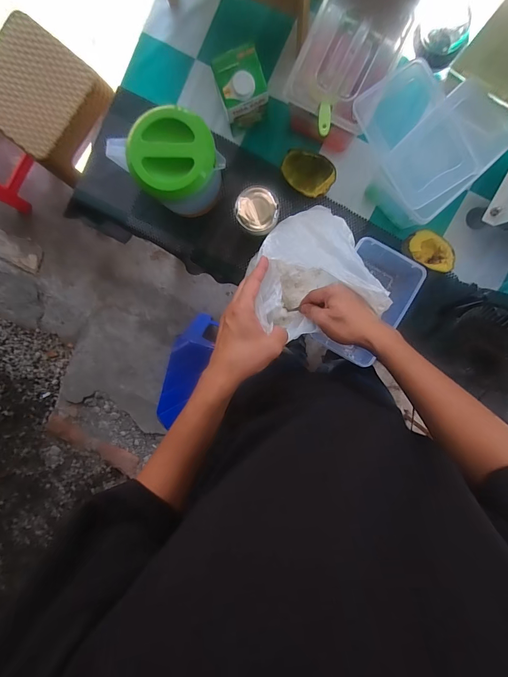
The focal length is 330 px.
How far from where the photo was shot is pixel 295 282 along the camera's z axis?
1.988ft

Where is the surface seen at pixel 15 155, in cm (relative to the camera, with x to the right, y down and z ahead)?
(-92.6, -71.0, 128.9)

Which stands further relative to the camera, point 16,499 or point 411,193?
point 16,499

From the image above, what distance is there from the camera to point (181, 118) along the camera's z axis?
493 mm

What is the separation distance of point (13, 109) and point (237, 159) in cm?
67.2

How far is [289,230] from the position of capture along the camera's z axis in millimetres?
541

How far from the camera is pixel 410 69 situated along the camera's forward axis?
503 mm

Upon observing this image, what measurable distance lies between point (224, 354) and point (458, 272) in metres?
0.52

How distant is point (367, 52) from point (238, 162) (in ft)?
0.87

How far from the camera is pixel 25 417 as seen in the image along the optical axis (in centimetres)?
147.7

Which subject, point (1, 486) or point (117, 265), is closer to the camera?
point (117, 265)

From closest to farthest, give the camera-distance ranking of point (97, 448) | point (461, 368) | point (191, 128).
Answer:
point (191, 128)
point (461, 368)
point (97, 448)

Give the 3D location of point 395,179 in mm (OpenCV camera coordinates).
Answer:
(223, -250, 520)

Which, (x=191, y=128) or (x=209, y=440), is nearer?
(x=209, y=440)

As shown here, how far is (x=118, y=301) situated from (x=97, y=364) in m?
0.28

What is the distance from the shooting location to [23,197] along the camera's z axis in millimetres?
1287

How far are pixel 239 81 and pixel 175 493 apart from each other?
23.68 inches

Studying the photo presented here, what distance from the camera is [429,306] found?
65.7 cm

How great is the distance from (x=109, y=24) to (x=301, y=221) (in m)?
1.41

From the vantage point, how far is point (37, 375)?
1457 millimetres

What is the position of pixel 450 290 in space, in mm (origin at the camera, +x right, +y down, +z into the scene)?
(372, -92, 627)

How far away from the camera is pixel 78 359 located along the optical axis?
4.605ft

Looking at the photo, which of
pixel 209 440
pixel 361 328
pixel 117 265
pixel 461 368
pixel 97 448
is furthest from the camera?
pixel 97 448
